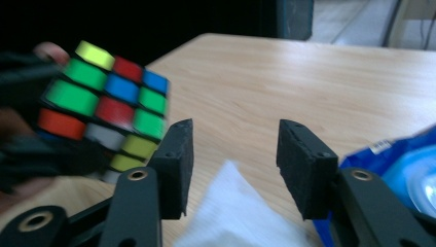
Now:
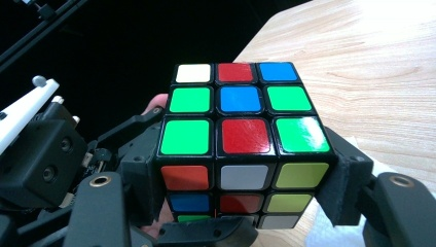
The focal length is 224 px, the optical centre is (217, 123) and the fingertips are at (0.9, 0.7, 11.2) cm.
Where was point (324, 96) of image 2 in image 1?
[224, 120]
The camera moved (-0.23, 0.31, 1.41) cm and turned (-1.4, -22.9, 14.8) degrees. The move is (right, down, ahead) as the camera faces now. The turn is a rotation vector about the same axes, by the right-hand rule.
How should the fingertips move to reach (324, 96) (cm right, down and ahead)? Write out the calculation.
Match in image 1: (224, 120)
Lens distortion: small
With the camera's turn undone = (224, 120) rotated by (1.4, 22.9, -14.8) degrees = (317, 100)
Shift in x = 317 − 324 = -7 px, too small to triangulate
Estimated depth ≈ 28.1 cm
Right of the camera = (x − centre x) × depth / focal length = (324 − 217) × 28.1 / 224 = 13.4 cm
Down from the camera = (y − centre y) × depth / focal length = (96 − 123) × 28.1 / 224 = -3.4 cm
Offset = (right, down, depth) − fingertips = (13.4, -3.4, 28.1) − (0.9, 0.7, 11.2) = (12.5, -4.1, 16.9) cm
Would closing now pinch that exact spot? no
